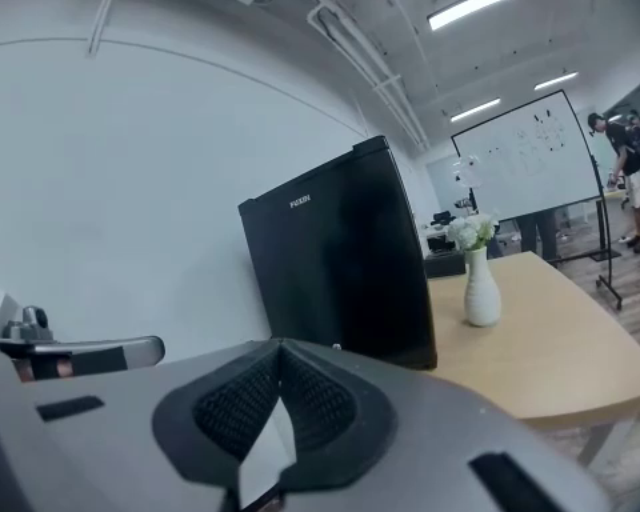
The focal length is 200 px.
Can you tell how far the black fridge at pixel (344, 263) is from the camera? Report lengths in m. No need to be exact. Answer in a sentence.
The distance from the camera to the black fridge at pixel (344, 263) is 0.43m.

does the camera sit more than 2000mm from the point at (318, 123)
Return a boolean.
false

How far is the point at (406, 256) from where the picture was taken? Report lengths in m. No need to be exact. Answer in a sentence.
The point at (406, 256) lies at roughly 0.38m from the camera.

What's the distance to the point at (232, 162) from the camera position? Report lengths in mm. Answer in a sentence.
The camera is separated from the point at (232, 162) by 757mm.

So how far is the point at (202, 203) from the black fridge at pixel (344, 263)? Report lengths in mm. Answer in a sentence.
The distance of the point at (202, 203) from the black fridge at pixel (344, 263) is about 549mm.

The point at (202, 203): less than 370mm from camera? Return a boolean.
false

